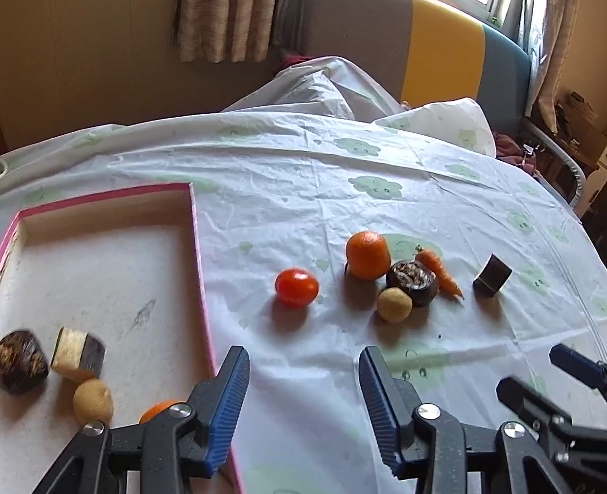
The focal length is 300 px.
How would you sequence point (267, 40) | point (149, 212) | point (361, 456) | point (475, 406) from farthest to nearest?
point (267, 40) > point (149, 212) > point (475, 406) > point (361, 456)

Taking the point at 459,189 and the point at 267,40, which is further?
the point at 267,40

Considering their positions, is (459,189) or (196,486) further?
(459,189)

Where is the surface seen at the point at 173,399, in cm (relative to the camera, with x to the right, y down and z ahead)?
(-7.6, 8.7, 14.7)

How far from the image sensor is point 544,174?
1.178 meters

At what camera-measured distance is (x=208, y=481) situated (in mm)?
119

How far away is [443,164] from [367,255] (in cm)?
29.4

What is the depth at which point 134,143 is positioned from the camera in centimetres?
32.5

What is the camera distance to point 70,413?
12.1 centimetres

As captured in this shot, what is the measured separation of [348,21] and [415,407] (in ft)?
3.519

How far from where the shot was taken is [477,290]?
0.254 m

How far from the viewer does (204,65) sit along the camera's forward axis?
96.8 cm

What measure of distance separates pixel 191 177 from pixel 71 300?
0.574 ft

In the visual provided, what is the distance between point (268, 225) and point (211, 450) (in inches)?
8.54

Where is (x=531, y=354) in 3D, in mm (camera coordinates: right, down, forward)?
(214, 94, 208)

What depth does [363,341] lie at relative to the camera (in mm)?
200

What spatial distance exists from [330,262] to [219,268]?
9.0cm

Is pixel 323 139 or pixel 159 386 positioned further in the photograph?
pixel 323 139

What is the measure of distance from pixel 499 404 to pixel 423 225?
19.8 centimetres

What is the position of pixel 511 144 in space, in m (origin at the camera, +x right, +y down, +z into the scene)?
(0.898, -0.466, 1.026)

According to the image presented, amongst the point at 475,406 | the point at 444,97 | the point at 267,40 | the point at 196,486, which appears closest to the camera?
the point at 196,486

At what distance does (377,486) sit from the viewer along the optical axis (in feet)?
0.421

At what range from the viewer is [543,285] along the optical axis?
0.279m
